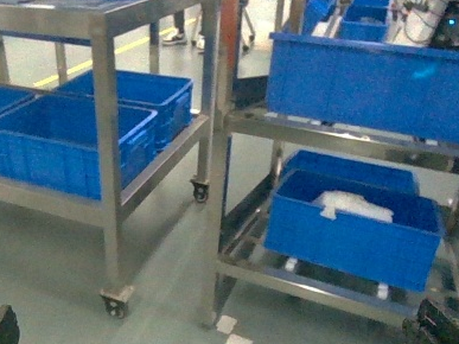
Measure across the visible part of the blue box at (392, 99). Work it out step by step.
Physical span ≈ 17.4 cm
Endpoints: (389, 131), (398, 46)
Span in the image = √((398 − 389)² + (131 − 46)²) = 85 px
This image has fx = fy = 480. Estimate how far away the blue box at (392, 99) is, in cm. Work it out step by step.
Distance = focal length × physical span / span in the image = 480 × 17.4 / 85 = 98.3 cm
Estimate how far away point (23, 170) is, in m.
1.402
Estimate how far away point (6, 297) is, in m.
1.563
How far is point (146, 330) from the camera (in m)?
1.444
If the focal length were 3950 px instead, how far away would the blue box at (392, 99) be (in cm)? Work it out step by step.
Distance = focal length × physical span / span in the image = 3950 × 17.4 / 85 = 808.6 cm
